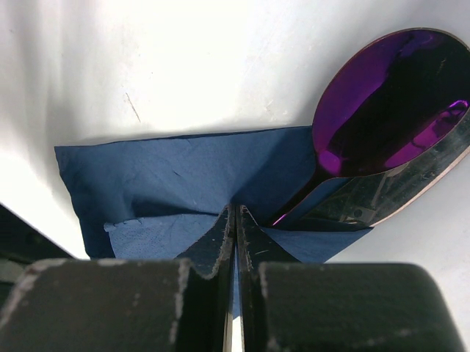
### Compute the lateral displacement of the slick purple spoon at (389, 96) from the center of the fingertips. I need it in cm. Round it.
About 5cm to the right, I think.

